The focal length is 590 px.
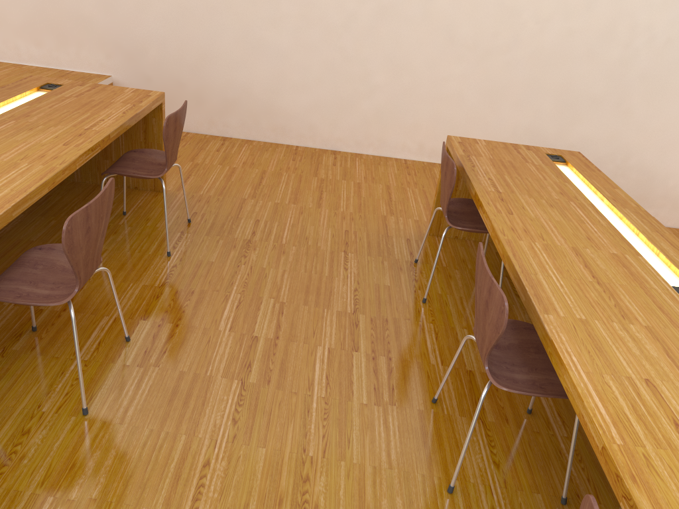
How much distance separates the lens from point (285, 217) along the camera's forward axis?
11.5ft

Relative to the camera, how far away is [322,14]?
4334 millimetres

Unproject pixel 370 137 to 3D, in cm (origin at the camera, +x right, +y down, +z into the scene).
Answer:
(25, -95, 475)

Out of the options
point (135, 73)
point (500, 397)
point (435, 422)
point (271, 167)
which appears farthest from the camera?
point (135, 73)

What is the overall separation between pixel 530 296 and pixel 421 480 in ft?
2.21

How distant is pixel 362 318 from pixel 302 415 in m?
0.69

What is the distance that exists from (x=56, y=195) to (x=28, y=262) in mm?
1531

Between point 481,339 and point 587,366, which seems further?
point 481,339

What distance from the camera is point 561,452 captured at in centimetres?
204

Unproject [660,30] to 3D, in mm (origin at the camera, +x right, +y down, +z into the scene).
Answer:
(2364, -1650, 4336)

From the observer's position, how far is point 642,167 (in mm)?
4815

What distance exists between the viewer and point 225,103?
183 inches

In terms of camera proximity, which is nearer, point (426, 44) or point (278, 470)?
point (278, 470)

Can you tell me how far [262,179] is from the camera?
13.2 ft

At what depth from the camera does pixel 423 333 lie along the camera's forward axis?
8.50 ft

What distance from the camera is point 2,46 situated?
4490mm

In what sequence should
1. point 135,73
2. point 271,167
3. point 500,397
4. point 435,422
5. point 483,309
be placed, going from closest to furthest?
point 483,309 → point 435,422 → point 500,397 → point 271,167 → point 135,73

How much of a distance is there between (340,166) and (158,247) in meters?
1.86

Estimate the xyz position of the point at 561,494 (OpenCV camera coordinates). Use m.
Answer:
(0.71, 0.77, 1.88)

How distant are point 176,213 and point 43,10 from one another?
2250mm

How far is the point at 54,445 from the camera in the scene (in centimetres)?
180

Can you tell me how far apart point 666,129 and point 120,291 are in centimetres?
429

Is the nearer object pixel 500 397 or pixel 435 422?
pixel 435 422
